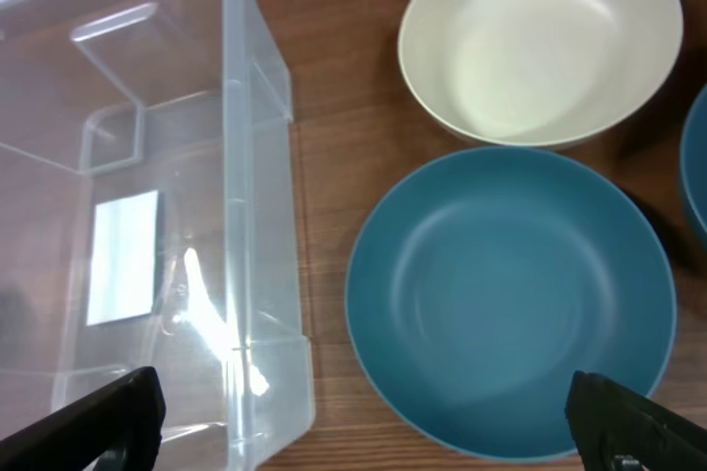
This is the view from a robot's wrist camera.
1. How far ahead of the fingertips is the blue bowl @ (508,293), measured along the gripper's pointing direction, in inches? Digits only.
7.6
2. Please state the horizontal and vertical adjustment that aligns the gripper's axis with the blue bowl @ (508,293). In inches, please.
right 3.8, down 3.8
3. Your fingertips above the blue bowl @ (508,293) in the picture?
no
